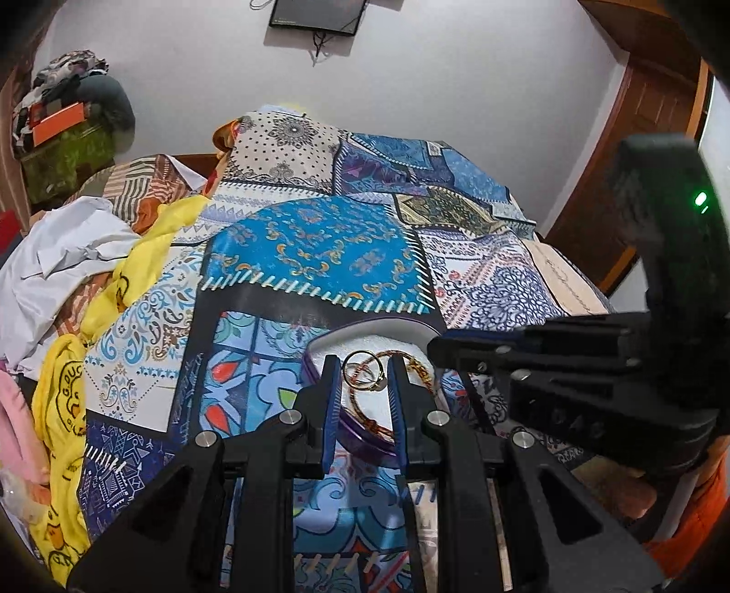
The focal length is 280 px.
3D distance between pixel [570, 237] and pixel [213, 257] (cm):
229.6
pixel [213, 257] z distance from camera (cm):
22.1
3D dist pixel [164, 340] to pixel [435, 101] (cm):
157.7
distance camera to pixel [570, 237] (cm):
170.2
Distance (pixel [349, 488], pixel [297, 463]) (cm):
9.7
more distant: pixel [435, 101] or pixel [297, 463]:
pixel [435, 101]
